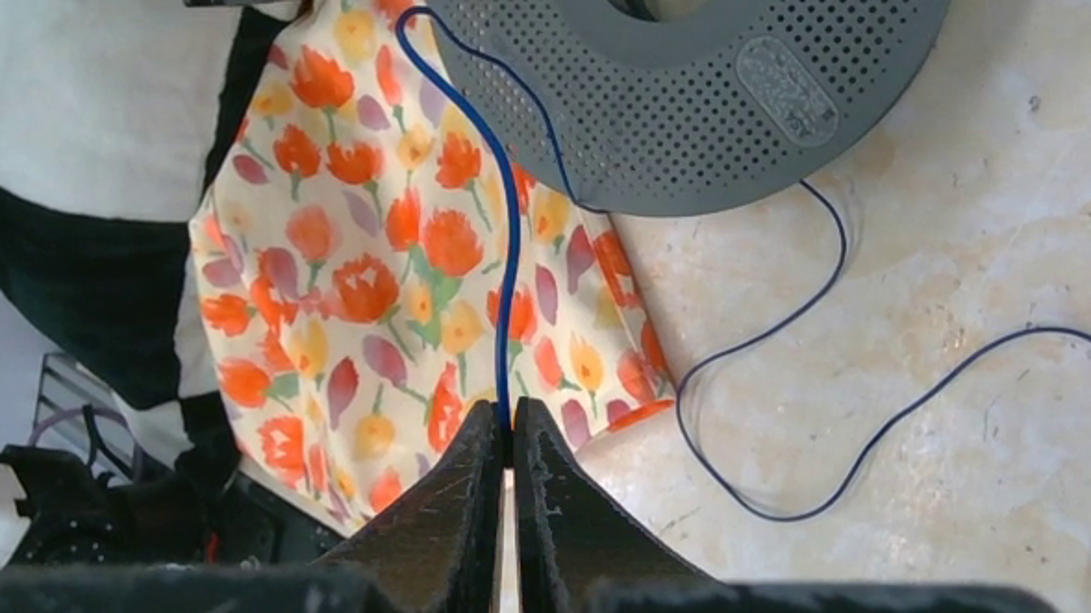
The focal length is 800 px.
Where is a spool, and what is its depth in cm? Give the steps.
Position in the image: (715, 93)
Opposite edges: (460, 34), (936, 34)
Apparent size = 936 − 460 = 476 px
Actual size ≈ 18.7 cm
Distance from the camera = focal length × actual size ÷ apparent size = 800 × 18.7 ÷ 476 = 31.4 cm
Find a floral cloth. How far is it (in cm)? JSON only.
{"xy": [351, 223], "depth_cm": 47.4}
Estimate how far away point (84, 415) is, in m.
0.656
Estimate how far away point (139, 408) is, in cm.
56.2
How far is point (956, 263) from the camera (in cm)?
31.0
